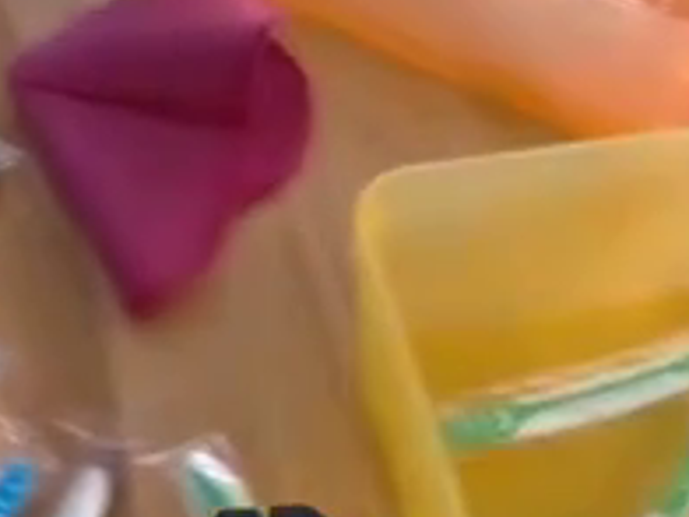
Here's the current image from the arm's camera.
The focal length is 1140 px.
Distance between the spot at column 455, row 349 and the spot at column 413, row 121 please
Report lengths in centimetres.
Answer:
10.3
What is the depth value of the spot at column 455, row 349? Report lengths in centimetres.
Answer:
36.7
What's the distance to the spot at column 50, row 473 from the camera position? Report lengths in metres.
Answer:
0.323
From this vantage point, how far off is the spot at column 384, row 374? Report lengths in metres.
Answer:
0.310
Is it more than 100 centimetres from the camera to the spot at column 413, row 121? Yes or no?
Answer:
No.
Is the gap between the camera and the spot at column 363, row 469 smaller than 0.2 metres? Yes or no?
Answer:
No.
